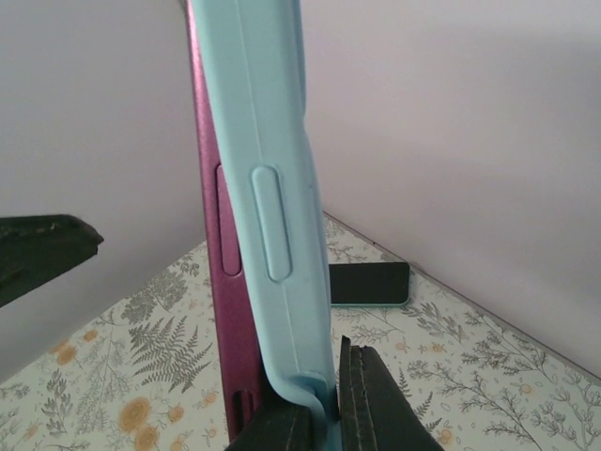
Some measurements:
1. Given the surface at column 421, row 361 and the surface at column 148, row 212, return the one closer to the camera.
The surface at column 421, row 361 and the surface at column 148, row 212 differ in depth, and the closer of them is the surface at column 421, row 361.
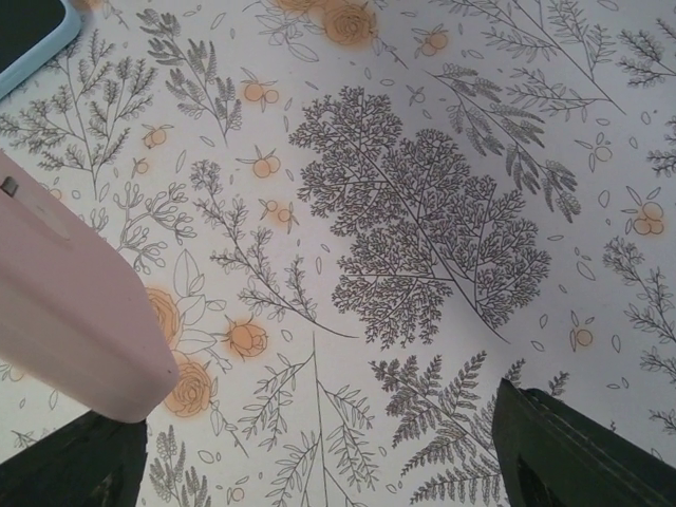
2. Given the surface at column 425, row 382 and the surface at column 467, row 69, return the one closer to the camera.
The surface at column 425, row 382 and the surface at column 467, row 69 differ in depth, and the closer of them is the surface at column 425, row 382.
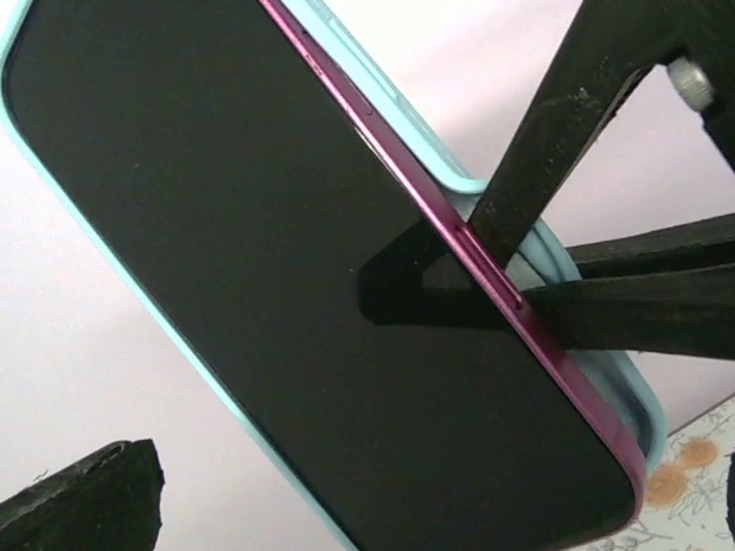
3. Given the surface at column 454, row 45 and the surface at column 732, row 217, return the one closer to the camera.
The surface at column 454, row 45 and the surface at column 732, row 217 differ in depth, and the closer of them is the surface at column 732, row 217.
